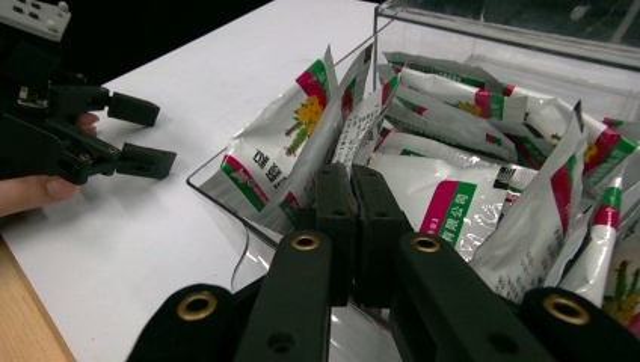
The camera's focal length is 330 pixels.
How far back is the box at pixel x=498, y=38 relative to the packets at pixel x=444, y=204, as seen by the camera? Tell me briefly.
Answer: That's about 2.6 cm.
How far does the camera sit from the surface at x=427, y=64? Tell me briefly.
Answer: Roughly 17.9 cm.
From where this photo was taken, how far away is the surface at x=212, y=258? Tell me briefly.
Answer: It's 21.9 cm away.
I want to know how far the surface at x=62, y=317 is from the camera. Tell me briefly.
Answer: I'd estimate 19.9 cm.
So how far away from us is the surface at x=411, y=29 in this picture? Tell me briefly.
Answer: That's 17.7 cm.
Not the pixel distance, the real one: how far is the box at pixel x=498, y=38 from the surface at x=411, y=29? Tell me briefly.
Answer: Around 4.5 cm.
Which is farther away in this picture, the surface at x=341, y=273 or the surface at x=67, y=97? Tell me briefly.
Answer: Probably the surface at x=67, y=97.
